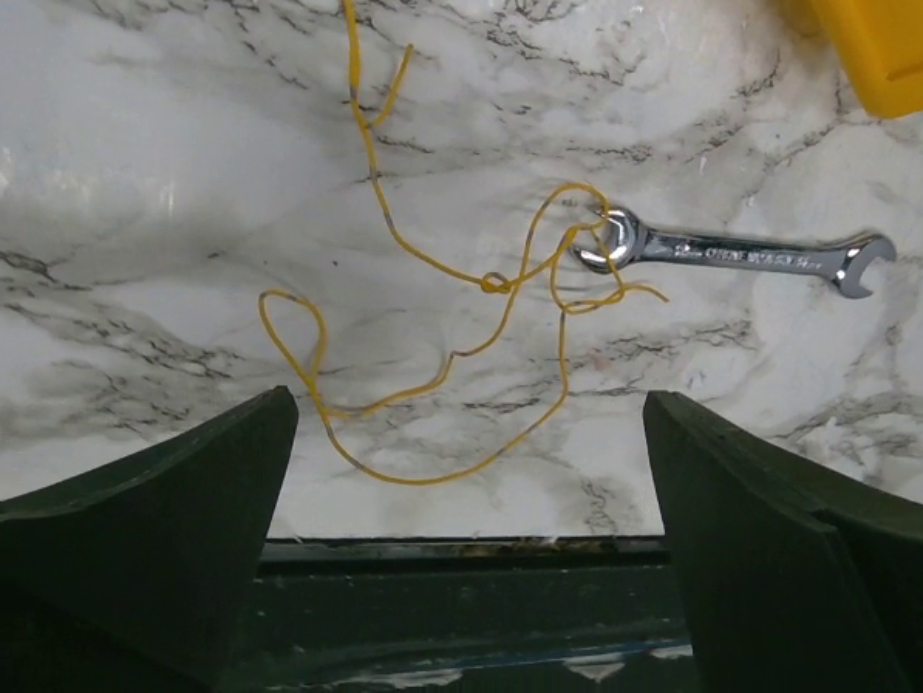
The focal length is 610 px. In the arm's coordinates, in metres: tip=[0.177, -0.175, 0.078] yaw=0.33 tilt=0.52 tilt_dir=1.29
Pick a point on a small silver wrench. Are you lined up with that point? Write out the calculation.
Small silver wrench: at (630, 240)
Going straight down, the gripper lands at: (418, 301)
Error right in the picture: about 0.076 m
Error up in the picture: about 0.015 m
Picture right, in the arm's axes = (cos(yaw), sin(yaw)) = (cos(0.33), sin(0.33)) = (0.946, 0.324)
Picture up, in the arm's axes = (-sin(yaw), cos(yaw)) = (-0.324, 0.946)
Move = error right * picture right + error up * picture up = 0.076 * (0.946, 0.324) + 0.015 * (-0.324, 0.946) = (0.067, 0.039) m
Goal = tip + move = (0.177, -0.175) + (0.067, 0.039) = (0.244, -0.136) m
Length of the move = sqrt(0.067^2 + 0.039^2) = 0.078 m
Lined up (within 0.02 m)? 0.078 >= 0.02, so no
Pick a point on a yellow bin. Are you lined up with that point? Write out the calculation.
Yellow bin: at (905, 13)
Going straight down, the gripper lands at: (418, 301)
Error right in the picture: about 0.131 m
Error up in the picture: about 0.087 m
Picture right, in the arm's axes = (cos(yaw), sin(yaw)) = (cos(0.33), sin(0.33)) = (0.946, 0.324)
Picture up, in the arm's axes = (-sin(yaw), cos(yaw)) = (-0.324, 0.946)
Move = error right * picture right + error up * picture up = 0.131 * (0.946, 0.324) + 0.087 * (-0.324, 0.946) = (0.096, 0.125) m
Goal = tip + move = (0.177, -0.175) + (0.096, 0.125) = (0.273, -0.050) m
Length of the move = sqrt(0.096^2 + 0.125^2) = 0.158 m
Lined up (within 0.02 m)? 0.158 >= 0.02, so no
